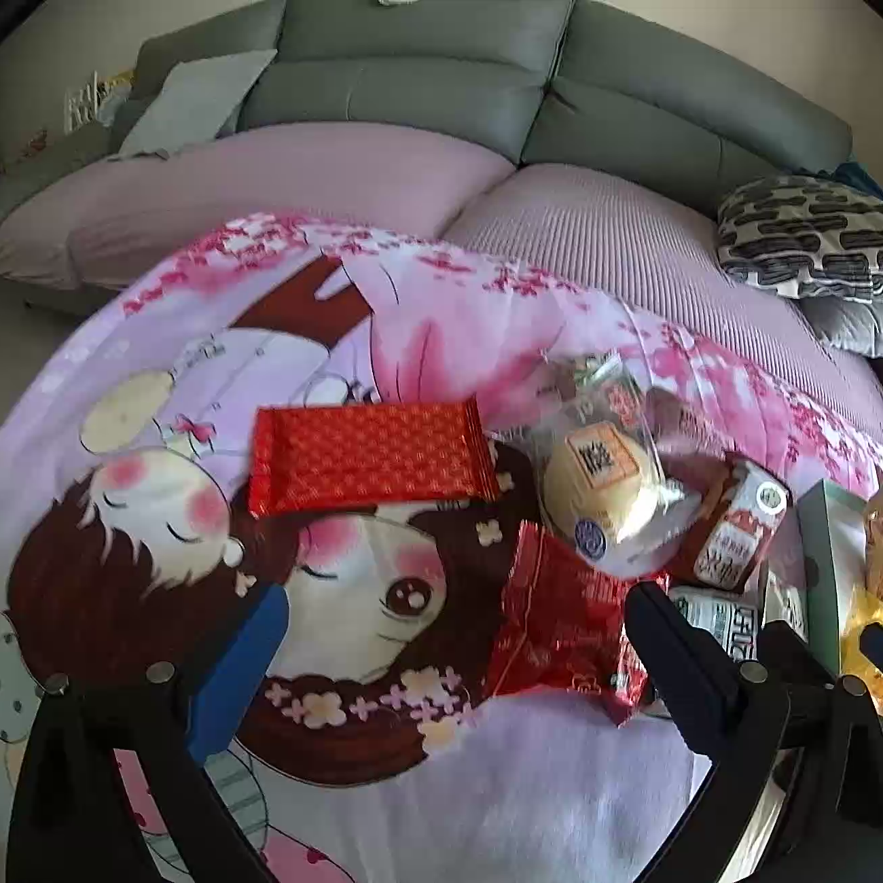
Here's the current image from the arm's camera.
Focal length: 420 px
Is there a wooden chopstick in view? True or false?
False
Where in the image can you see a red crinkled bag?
column 557, row 624
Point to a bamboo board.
Not in view
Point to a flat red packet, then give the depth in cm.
column 370, row 458, 19.9 cm
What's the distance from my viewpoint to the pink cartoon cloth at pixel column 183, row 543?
Roughly 16.7 cm
